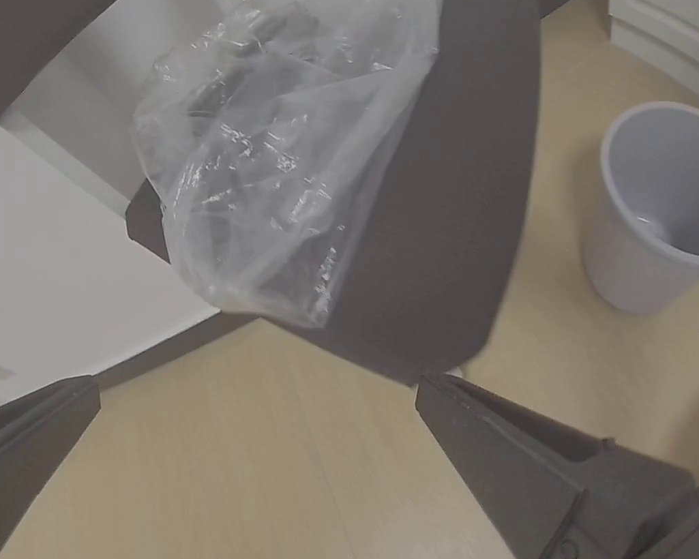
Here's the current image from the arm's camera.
distance between the surface at (48, 344) and the surface at (579, 162) ... 1.134m
the surface at (467, 252) or the surface at (579, 162) farther away ... the surface at (579, 162)
depth difference (the surface at (569, 87) farther than the surface at (395, 516)) ... 0.179m
closer one (the surface at (243, 148), the surface at (48, 344)) ... the surface at (243, 148)
dist the surface at (569, 87) to the surface at (467, 252) ... 0.798m
the surface at (121, 430) depth value ... 0.723m
